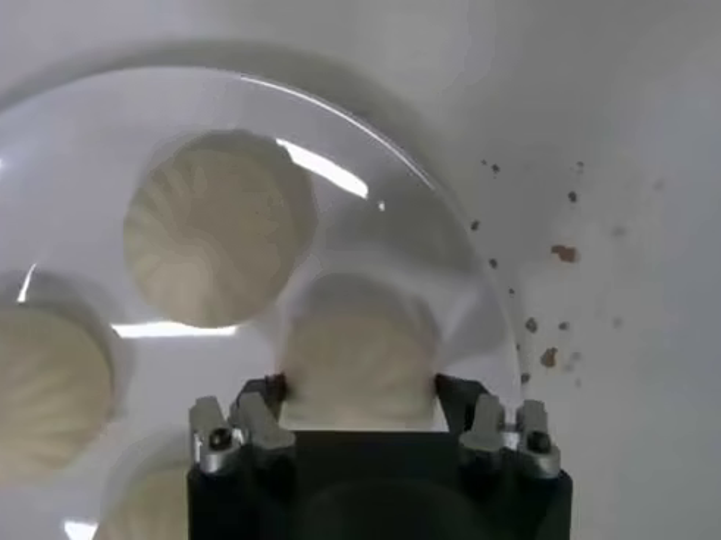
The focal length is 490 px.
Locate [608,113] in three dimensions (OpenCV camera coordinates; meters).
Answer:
(0.129, -0.082, 0.260)

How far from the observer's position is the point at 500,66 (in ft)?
0.830

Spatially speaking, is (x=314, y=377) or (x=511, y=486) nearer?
(x=511, y=486)

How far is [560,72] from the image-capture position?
0.841ft

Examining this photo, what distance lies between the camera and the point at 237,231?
0.691 feet

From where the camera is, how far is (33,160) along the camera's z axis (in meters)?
0.215

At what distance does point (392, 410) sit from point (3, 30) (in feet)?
0.867

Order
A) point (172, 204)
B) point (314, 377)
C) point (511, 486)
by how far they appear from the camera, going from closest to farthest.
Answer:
point (511, 486) → point (172, 204) → point (314, 377)

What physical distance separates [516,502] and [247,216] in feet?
0.489

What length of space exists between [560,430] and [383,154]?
174mm

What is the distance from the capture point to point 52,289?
9.06 inches

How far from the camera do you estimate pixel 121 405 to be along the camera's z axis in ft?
0.784

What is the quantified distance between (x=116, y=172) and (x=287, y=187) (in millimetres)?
82

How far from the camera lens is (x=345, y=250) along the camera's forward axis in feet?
0.802

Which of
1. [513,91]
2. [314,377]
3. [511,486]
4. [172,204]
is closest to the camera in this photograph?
[511,486]

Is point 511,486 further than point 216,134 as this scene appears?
No

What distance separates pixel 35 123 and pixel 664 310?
0.326 m

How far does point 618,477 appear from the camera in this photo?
0.270 m

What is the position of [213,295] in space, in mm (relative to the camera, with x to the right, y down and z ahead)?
(-65, 11, 211)

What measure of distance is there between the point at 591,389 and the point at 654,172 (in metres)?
0.120

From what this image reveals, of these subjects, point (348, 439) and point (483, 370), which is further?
point (483, 370)

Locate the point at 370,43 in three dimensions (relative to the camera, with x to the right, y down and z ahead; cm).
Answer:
(0.5, -11.4, 24.7)

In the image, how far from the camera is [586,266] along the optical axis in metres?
0.262
